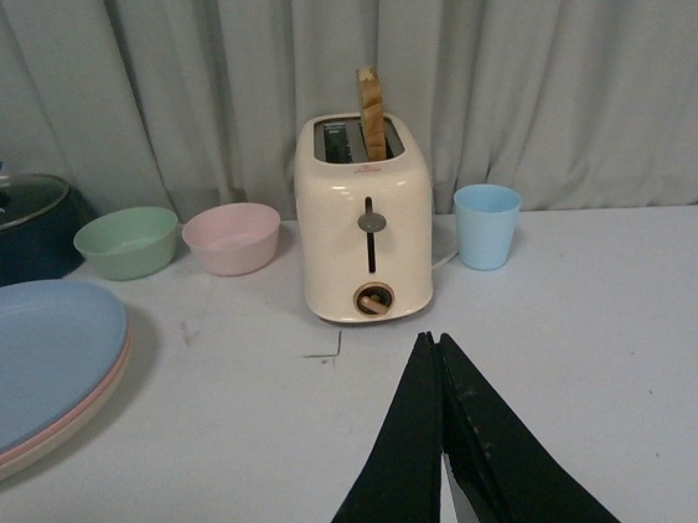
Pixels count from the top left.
If this photo were printed and then turned round through a full circle, which side would the blue plate at (48, 336) be on, left or right?

Left.

For someone behind the camera facing the same way, is the green bowl at (143, 231) on their left-hand side?

Yes.

If this photo were printed on thin paper and viewed from the back against a light, which side would the pink bowl at (242, 249) be on, right or left?

Right.

If this image were split down the middle into two tiles, which tile would hold the pink bowl at (242, 249), right or left?

Left.

